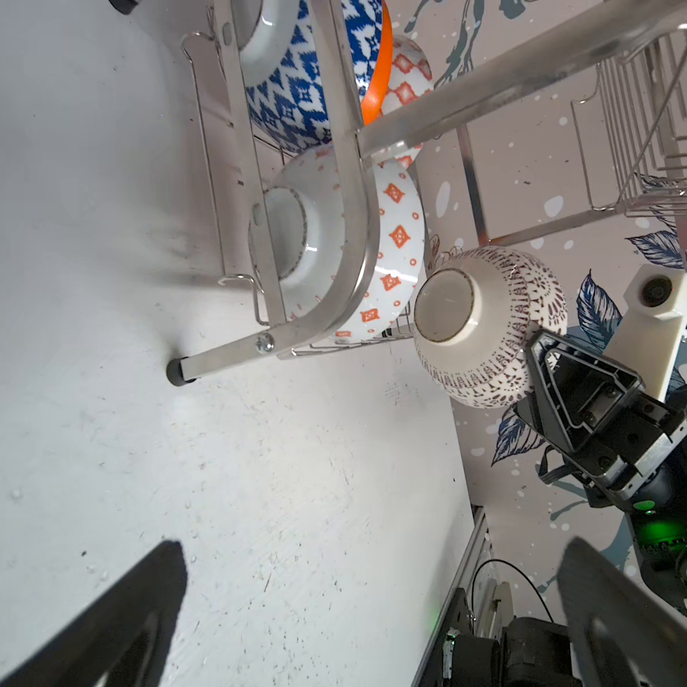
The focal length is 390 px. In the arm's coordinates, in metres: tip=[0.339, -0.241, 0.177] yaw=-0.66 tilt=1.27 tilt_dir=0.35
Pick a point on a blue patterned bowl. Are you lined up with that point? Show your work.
Blue patterned bowl: pixel (278, 55)
Where the gripper would land, going straight down: (36, 556)
Error right in the image ≈ -0.010 m, ignoring height (the point only appears right of the landing spot because of the viewpoint)
Error up in the image ≈ 0.228 m
Image right, in the arm's axes = (cos(yaw), sin(yaw)) = (cos(-0.66), sin(-0.66)) = (0.790, -0.613)
Image up, in the arm's axes = (-sin(yaw), cos(yaw)) = (0.613, 0.790)
Move = error right × image right + error up × image up = -0.010 × (0.790, -0.613) + 0.228 × (0.613, 0.790) = (0.132, 0.186) m
Target = tip + move = (0.339, -0.241) + (0.132, 0.186) = (0.471, -0.055) m
Length of the move = √(0.132² + 0.186²) = 0.228 m
Lined up (within 0.02 m)? 0.228 ≥ 0.02, so no
